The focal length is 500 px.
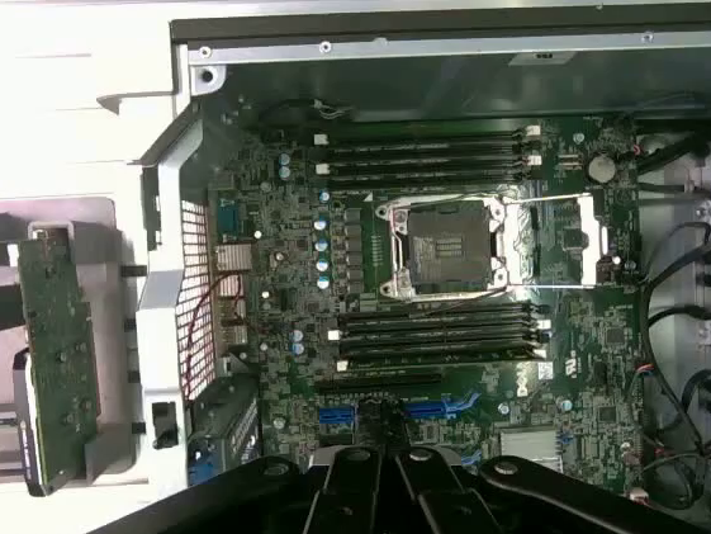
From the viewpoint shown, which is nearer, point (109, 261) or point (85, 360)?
point (85, 360)

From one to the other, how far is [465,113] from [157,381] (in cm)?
26.1

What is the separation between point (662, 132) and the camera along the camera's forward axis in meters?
0.371

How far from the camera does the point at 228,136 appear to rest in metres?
0.278

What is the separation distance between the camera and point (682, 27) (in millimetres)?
209

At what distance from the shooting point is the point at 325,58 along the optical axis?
20.7cm

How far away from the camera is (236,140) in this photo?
0.967ft

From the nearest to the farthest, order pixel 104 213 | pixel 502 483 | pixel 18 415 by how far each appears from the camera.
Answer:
pixel 502 483 → pixel 18 415 → pixel 104 213

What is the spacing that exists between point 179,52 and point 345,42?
6.9cm

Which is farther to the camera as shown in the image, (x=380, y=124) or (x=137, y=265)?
(x=137, y=265)

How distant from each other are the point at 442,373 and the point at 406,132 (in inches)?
6.86

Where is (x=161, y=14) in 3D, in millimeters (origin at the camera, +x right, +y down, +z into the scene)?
(-143, -187, 367)

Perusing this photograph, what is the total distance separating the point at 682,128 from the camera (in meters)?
0.370

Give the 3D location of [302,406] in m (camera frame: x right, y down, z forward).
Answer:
(-0.038, 0.101, 0.361)

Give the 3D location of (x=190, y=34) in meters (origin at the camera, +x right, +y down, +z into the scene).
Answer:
(-0.067, -0.095, 0.203)

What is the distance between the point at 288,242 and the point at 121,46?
176mm

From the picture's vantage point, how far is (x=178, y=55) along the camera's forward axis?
206 millimetres

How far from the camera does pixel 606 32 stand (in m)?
0.208

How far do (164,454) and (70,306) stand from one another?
0.169 m

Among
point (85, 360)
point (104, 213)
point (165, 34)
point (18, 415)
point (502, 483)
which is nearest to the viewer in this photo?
point (502, 483)

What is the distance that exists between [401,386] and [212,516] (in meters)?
0.283

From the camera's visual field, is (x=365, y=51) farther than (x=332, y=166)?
No

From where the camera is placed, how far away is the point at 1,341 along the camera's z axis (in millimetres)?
367
